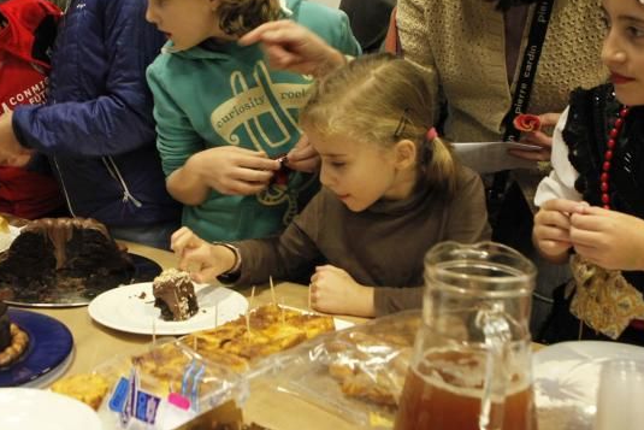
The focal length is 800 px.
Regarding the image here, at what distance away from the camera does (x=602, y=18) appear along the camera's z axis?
172 cm

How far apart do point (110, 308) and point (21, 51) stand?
1.16 metres

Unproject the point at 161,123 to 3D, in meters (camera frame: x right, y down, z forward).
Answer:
(-0.39, -0.22, 1.92)

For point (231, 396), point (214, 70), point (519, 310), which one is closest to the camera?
point (519, 310)

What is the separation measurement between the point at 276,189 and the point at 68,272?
53cm

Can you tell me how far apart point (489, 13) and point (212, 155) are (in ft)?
2.33

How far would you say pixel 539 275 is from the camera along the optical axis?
5.95 ft

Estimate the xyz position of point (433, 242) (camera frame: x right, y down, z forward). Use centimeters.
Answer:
(23, 5, 165)

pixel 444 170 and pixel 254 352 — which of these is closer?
pixel 254 352

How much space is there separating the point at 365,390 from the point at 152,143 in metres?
1.16

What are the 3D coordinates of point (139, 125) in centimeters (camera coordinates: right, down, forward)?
(-47, -23, 200)

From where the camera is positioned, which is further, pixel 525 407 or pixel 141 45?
pixel 141 45

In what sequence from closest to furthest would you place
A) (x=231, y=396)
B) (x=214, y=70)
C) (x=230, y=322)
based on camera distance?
(x=231, y=396), (x=230, y=322), (x=214, y=70)

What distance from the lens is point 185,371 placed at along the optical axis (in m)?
1.12

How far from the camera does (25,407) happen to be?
1108 millimetres

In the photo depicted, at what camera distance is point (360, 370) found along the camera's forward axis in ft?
3.84

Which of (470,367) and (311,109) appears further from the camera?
(311,109)

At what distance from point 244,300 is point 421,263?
0.38m

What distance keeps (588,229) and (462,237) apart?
48cm

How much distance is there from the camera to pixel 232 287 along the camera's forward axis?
168 cm

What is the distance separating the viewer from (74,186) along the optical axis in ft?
6.96

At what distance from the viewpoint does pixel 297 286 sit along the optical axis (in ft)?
5.50

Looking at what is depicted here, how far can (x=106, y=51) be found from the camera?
2.05m
